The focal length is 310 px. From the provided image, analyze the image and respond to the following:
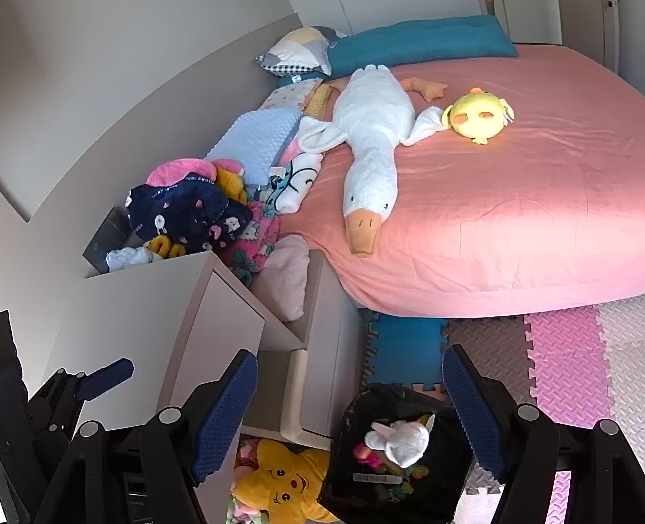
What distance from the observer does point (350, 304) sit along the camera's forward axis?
978 millimetres

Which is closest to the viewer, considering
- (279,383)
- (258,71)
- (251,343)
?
(251,343)

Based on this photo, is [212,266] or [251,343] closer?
[212,266]

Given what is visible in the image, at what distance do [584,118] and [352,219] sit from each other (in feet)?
3.07

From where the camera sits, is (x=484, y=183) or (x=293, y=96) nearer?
(x=484, y=183)

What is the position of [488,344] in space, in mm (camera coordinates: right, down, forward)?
(537, 269, 868)

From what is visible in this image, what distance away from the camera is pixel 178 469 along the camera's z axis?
0.06 m

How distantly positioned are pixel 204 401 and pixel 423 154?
899 mm

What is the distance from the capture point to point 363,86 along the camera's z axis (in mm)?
935

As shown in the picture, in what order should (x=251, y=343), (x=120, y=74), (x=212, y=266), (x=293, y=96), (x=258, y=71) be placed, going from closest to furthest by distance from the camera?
(x=212, y=266) → (x=251, y=343) → (x=120, y=74) → (x=293, y=96) → (x=258, y=71)

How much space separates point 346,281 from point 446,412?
0.45 m

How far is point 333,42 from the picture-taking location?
156.7cm

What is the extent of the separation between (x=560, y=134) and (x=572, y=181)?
240mm

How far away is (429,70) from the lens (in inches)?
49.92

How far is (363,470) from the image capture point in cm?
75.2

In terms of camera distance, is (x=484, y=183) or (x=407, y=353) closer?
(x=484, y=183)

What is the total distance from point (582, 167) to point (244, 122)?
44.53 inches

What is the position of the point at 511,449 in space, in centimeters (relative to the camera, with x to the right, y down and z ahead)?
(4.8, 4.9, 5.8)

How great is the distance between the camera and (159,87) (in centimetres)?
85.6

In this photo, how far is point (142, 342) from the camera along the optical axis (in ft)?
1.20

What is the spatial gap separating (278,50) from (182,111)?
86.1 centimetres

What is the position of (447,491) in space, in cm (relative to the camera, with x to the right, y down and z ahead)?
(31.7, 60.7, 59.3)

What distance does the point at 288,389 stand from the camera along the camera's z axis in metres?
0.59
